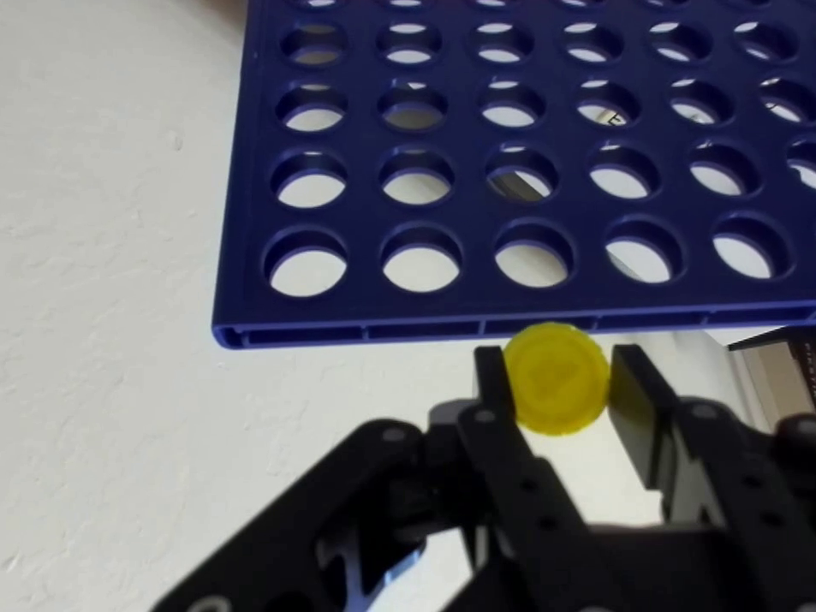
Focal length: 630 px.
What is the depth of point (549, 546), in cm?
8.2
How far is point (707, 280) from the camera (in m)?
0.18
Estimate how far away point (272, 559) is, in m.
0.09
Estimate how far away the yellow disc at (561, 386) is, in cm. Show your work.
Physical size ~ 2.9 cm
Edge pixels: (548, 322), (571, 434)
Size in the image = sqrt((571 - 548)**2 + (434 - 322)**2) = 114 px
Distance = focal length * physical size / size in the image = 630 * 2.9 / 114 = 16.0 cm
